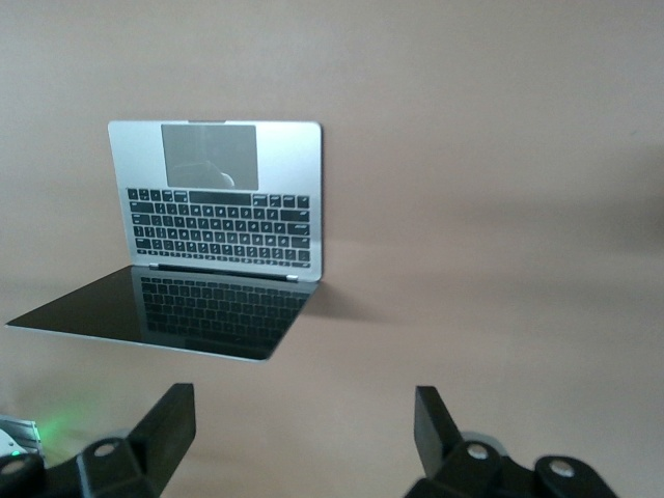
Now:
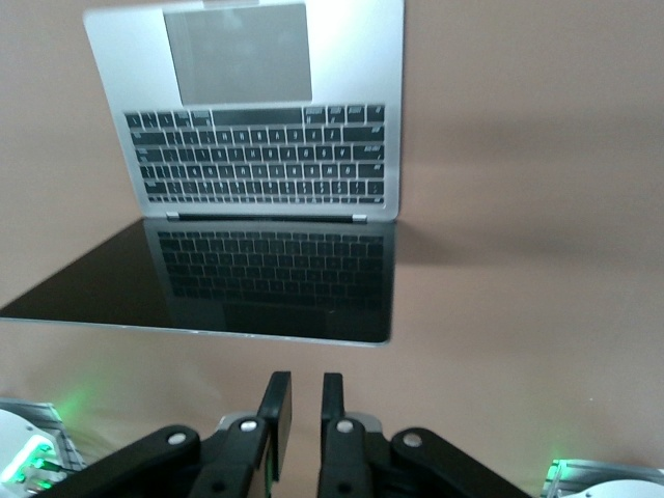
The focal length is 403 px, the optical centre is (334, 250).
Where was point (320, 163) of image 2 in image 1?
[263, 234]
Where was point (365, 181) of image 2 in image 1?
[296, 249]
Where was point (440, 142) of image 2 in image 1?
[351, 225]
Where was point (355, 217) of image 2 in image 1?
[289, 277]
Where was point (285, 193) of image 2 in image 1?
[238, 254]
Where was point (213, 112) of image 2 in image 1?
[189, 192]
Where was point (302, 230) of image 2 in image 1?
[249, 284]
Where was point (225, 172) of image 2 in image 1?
[195, 236]
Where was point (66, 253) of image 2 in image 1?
[70, 289]
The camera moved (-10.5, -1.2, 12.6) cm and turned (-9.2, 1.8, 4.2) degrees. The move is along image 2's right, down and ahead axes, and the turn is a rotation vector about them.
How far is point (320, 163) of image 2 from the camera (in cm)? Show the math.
In image 1: (263, 234)
Lens distortion: small
Corrected for the turn = (263, 234) rotated by (9.2, -1.8, -4.2) degrees = (245, 174)
Shift in x = 245 − 320 = -75 px
Pixels from centre = 245 − 334 = -89 px
Depth = (focal length × move right − pixels from centre × move ahead) ÷ shift = (403 × (-10.5) − (-89) × 12.6) ÷ (-75) = (-4231.5 − (-1121.4)) ÷ (-75) = -3110.1 ÷ (-75) = 41.5 cm
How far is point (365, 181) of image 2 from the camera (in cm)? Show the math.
In image 1: (296, 249)
Lens distortion: small
Corrected for the turn = (296, 249) rotated by (9.2, -1.8, -4.2) degrees = (280, 187)
Shift in x = 280 − 365 = -85 px
Pixels from centre = 280 − 334 = -54 px
Depth = (focal length × move right − pixels from centre × move ahead) ÷ shift = (403 × (-10.5) − (-54) × 12.6) ÷ (-85) = (-4231.5 − (-680.4)) ÷ (-85) = -3551.1 ÷ (-85) = 41.8 cm
